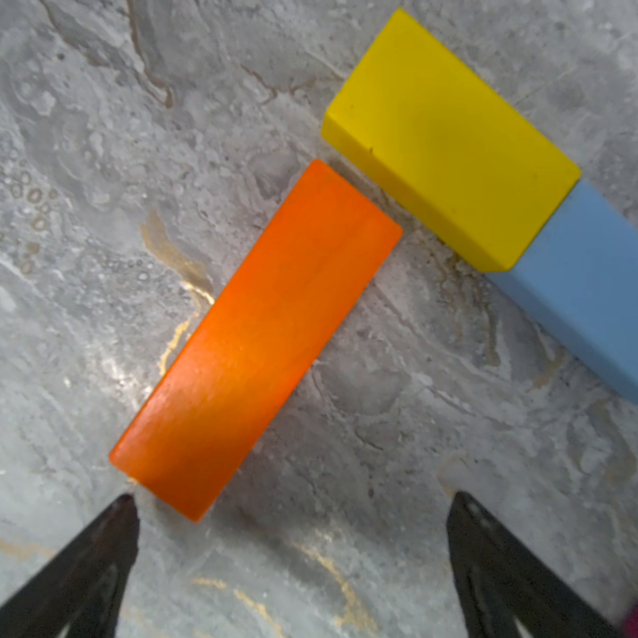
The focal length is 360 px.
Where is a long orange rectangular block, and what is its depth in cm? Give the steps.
Location: (289, 295)
Endpoints: (153, 493), (359, 193)
Size in pixels = √((359 − 153)² + (493 − 193)²) = 364 px
Real size ≈ 8.9 cm
Distance = focal length × real size / size in pixels = 360 × 8.9 / 364 = 8.8 cm
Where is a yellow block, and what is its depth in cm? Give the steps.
Location: (420, 125)
Endpoints: (356, 67), (541, 226)
Size in pixels = √((541 − 356)² + (226 − 67)²) = 244 px
Real size ≈ 6.0 cm
Distance = focal length × real size / size in pixels = 360 × 6.0 / 244 = 8.9 cm
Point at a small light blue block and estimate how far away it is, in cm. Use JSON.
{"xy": [594, 282], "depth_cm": 9.3}
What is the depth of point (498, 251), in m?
0.092
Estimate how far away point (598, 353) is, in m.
0.097
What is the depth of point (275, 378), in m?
0.092
